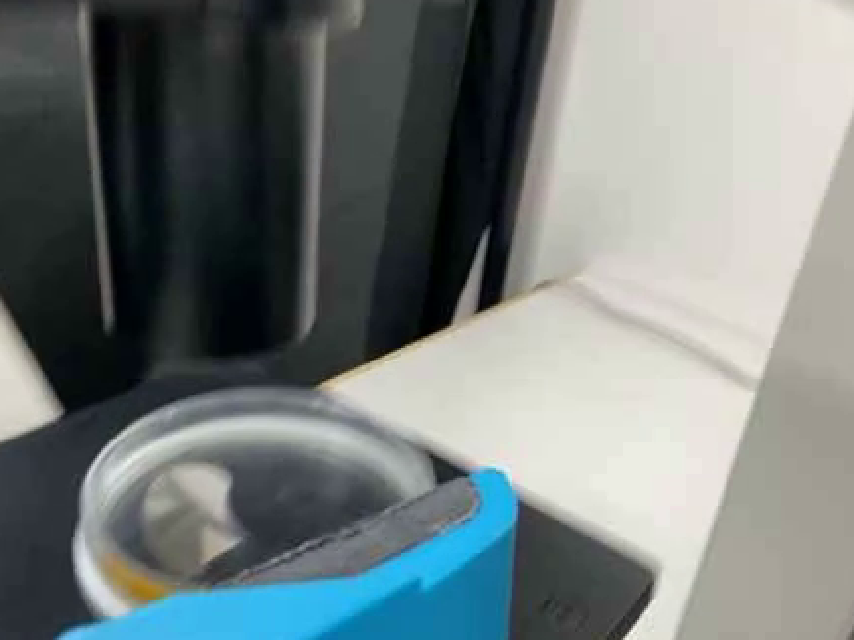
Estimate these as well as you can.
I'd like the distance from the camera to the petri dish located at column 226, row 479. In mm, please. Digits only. 276
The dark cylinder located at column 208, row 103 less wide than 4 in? Yes
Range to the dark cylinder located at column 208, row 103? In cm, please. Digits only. 16.2
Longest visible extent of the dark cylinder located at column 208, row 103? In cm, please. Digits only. 6.8
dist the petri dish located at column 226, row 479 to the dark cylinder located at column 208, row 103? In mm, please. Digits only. 143
